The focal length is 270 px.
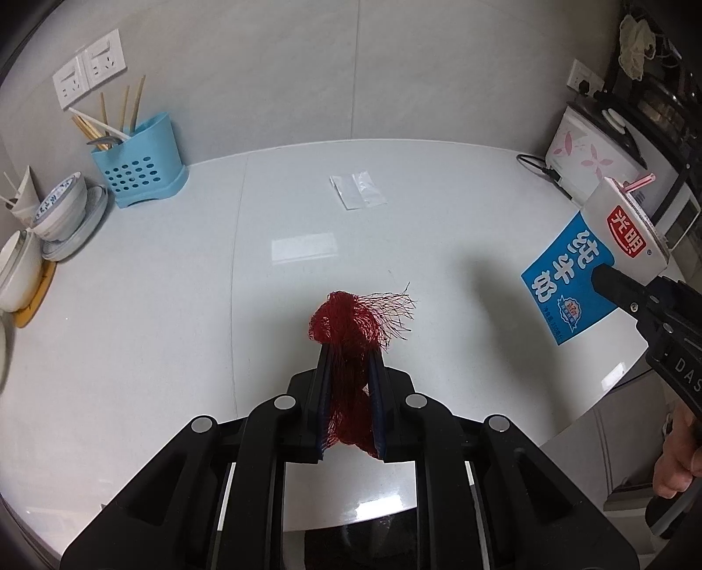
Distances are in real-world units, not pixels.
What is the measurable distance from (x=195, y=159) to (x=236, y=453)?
51.6cm

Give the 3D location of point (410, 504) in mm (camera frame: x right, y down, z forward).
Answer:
(51, 181, 169)

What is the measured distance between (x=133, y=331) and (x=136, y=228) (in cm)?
19.1

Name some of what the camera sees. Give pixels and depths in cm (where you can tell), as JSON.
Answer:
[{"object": "blue utensil holder", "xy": [141, 167], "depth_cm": 30.2}, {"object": "clear plastic wrapper", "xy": [358, 191]}]

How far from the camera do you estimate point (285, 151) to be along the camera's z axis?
43.2cm

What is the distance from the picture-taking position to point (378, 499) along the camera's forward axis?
0.564 ft

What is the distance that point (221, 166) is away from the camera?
1.331ft

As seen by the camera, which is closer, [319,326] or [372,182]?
[319,326]

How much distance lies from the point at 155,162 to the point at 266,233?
0.236 metres

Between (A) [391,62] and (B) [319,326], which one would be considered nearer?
(B) [319,326]

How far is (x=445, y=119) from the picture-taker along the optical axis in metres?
0.440

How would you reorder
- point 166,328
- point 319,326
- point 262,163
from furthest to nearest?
point 262,163 → point 166,328 → point 319,326

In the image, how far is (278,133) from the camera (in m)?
0.415

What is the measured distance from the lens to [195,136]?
368 mm

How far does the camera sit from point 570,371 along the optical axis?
232 mm

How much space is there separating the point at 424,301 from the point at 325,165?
276 millimetres

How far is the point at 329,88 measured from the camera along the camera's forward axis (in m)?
0.361

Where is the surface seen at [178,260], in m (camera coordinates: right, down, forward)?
(-0.215, -0.036, 0.292)
